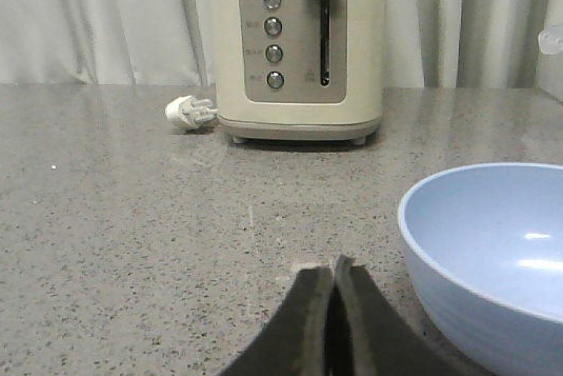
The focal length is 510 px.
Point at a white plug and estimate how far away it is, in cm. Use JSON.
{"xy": [188, 113], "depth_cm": 48.9}
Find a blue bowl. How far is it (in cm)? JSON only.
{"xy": [537, 262], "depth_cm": 27.4}
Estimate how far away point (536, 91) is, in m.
0.669
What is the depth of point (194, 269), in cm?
28.5
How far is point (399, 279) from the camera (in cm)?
27.9
